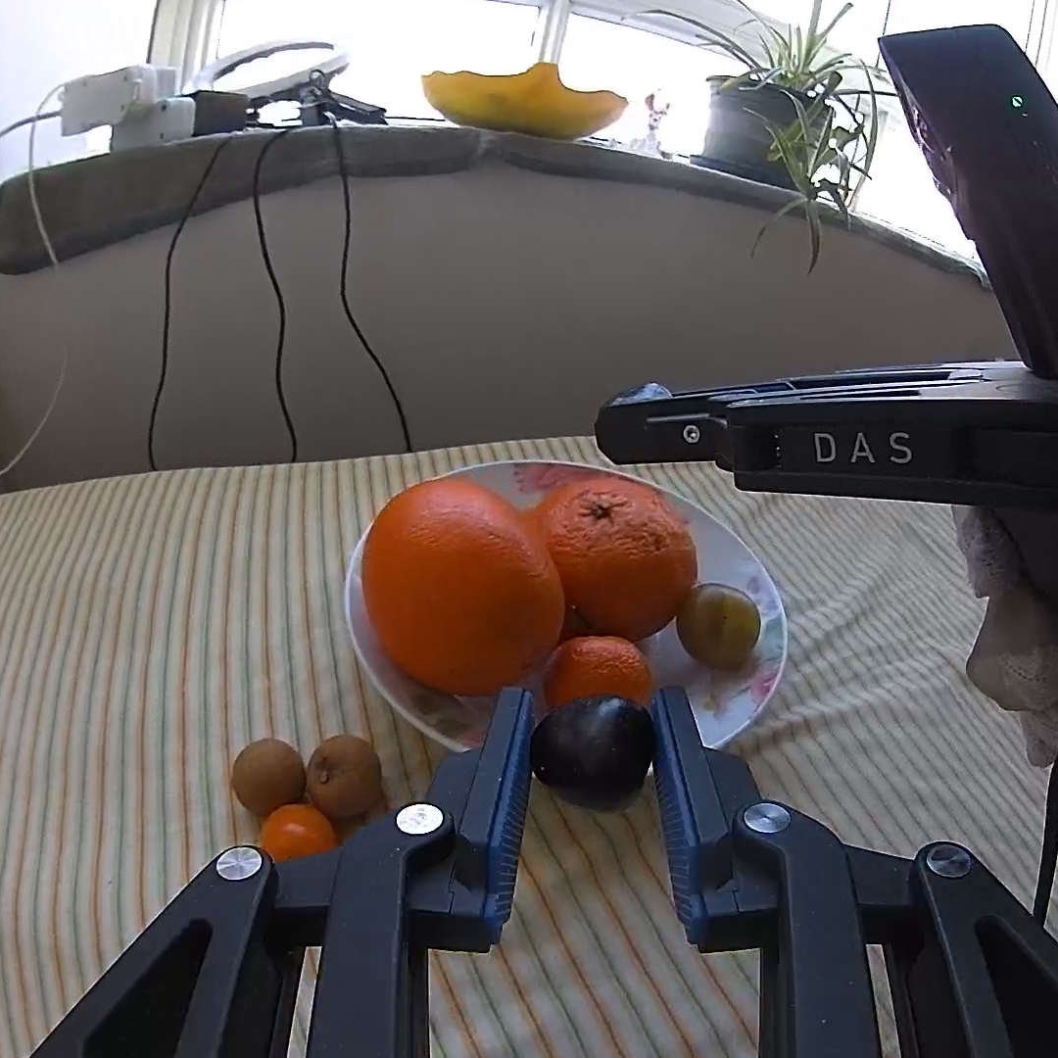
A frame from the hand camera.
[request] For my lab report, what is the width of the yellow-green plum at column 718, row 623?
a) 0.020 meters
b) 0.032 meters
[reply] b
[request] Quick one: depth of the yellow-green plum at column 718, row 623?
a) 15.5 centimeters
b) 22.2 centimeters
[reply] b
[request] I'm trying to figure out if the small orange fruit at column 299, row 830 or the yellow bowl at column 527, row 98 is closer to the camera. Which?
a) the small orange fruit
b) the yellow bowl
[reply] a
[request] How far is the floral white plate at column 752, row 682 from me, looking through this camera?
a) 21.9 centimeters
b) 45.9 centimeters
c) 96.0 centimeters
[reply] a
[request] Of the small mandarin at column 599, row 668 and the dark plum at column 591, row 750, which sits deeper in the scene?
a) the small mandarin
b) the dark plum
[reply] a
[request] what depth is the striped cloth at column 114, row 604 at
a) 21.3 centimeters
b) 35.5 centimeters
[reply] a
